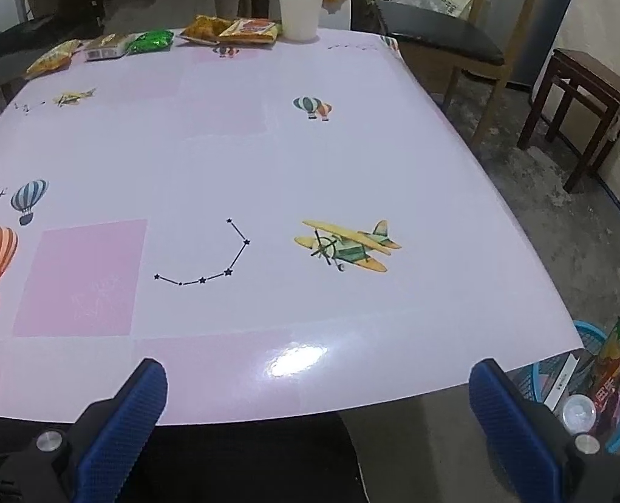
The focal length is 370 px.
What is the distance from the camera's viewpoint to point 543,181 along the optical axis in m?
1.104

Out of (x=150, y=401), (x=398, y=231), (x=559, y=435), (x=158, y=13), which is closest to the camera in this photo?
(x=559, y=435)

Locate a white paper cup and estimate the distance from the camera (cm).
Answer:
(300, 11), 47.1 cm

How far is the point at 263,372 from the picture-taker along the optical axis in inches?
7.49

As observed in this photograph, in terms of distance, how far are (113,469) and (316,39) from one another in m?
0.602

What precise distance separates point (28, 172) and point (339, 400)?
0.348m

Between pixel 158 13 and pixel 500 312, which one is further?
pixel 158 13

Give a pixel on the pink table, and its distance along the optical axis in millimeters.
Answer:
(203,170), 293 millimeters

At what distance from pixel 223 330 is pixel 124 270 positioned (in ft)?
0.272

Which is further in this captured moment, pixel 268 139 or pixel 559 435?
pixel 268 139

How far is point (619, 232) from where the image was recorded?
3.262 feet

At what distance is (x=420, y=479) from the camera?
1.758 feet

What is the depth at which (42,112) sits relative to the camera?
362mm

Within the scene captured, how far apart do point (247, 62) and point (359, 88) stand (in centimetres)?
15.6

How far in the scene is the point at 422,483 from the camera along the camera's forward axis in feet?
1.747

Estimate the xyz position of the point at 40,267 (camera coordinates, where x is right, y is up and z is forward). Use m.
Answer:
(-0.196, -0.010, 0.219)

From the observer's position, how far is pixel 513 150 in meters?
1.199

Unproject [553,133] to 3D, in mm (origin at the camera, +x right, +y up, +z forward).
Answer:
(1016, 505, 1263)

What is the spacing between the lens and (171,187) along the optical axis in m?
0.277
